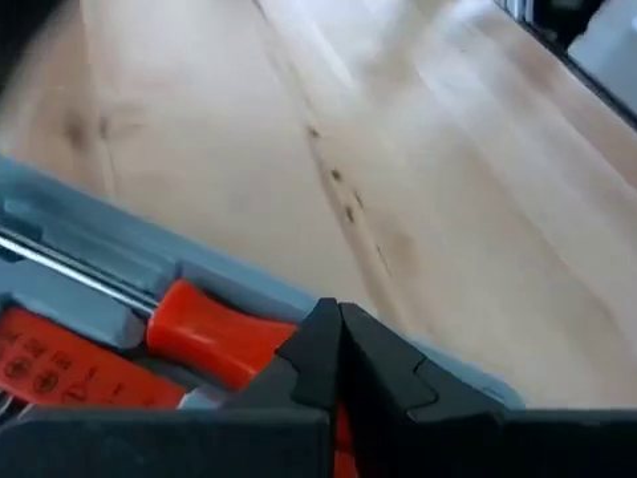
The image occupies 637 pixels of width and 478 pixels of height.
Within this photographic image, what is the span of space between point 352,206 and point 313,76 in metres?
0.086

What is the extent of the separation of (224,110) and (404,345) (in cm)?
14.6

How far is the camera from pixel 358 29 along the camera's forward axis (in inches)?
10.37

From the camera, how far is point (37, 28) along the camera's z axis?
9.5cm

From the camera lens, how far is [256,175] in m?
0.170

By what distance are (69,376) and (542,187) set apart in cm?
21.6

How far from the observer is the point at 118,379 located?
9.5cm

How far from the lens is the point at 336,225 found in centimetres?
16.6

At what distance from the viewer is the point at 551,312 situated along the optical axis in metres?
0.171

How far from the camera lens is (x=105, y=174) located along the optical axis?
15.2cm

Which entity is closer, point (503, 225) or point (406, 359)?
point (406, 359)

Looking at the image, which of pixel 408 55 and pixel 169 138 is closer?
pixel 169 138

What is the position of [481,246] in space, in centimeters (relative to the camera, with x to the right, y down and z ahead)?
(6.7, 0.3, 18.1)

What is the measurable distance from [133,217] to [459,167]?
15.3cm

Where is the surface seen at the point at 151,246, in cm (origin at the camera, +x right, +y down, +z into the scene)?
(-4.6, 0.2, 11.6)

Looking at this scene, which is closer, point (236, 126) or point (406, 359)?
point (406, 359)

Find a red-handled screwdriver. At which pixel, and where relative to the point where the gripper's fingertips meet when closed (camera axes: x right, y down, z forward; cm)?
(219, 333), offset (-2.8, 0.3, -0.6)

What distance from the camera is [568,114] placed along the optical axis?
27.0 cm
